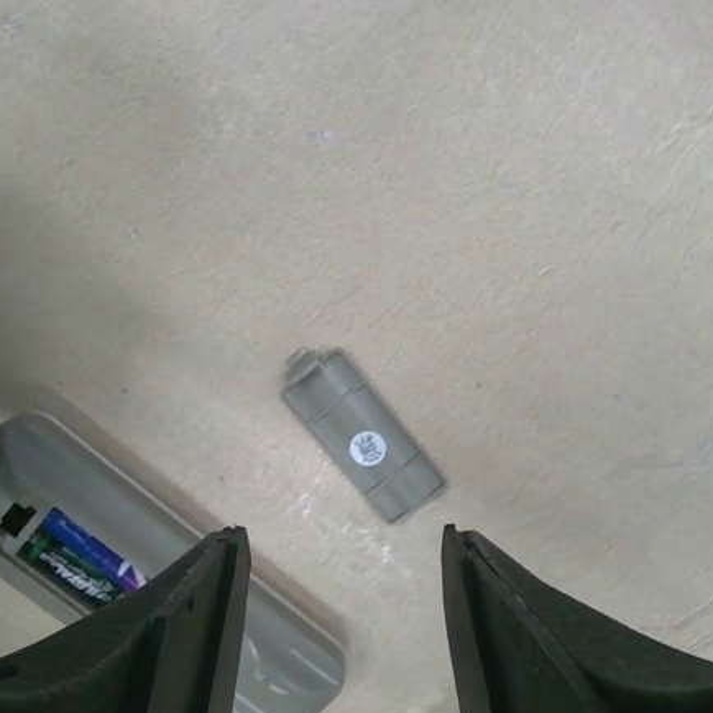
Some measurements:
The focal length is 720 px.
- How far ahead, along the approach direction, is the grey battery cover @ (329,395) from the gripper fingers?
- 6.9 cm
